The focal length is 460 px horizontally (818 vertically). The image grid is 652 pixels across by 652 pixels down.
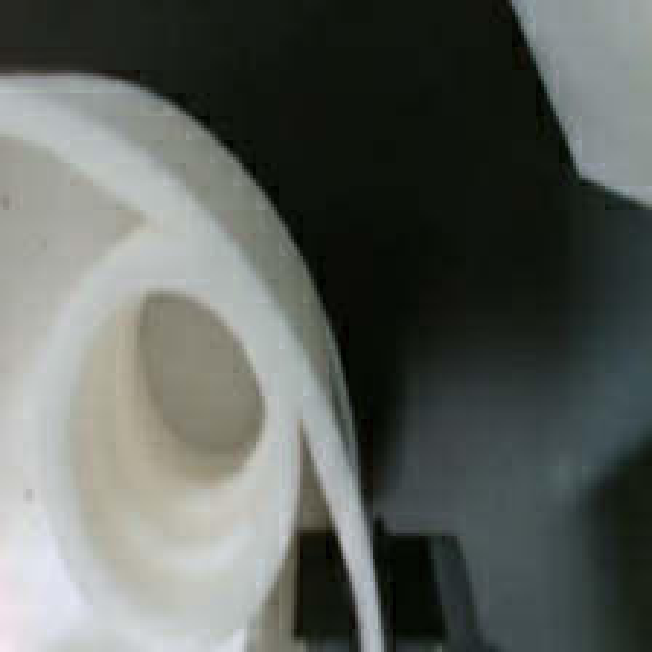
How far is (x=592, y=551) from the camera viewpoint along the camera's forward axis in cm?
10.0

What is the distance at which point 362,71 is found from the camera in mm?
80

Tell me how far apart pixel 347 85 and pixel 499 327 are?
3.9cm

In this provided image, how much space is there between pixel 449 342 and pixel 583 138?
0.103 feet

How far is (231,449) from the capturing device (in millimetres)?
76

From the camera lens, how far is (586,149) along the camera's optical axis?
0.084 metres

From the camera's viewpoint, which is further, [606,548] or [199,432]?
[606,548]

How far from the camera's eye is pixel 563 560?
0.327 ft

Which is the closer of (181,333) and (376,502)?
(181,333)

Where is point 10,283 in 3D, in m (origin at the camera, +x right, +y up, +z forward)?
(-0.048, 0.003, 0.069)

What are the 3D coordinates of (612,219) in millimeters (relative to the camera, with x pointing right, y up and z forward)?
(53, 11, 87)

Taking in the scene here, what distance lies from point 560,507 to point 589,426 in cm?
1.1

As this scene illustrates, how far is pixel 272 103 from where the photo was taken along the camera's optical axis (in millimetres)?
79

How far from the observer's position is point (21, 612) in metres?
0.079

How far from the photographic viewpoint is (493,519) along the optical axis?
9.7 centimetres

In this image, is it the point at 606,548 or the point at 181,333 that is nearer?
the point at 181,333

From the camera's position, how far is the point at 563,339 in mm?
91

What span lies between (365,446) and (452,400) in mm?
18

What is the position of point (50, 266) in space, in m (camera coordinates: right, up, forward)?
(-0.042, 0.005, 0.069)

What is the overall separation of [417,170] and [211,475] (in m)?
0.047
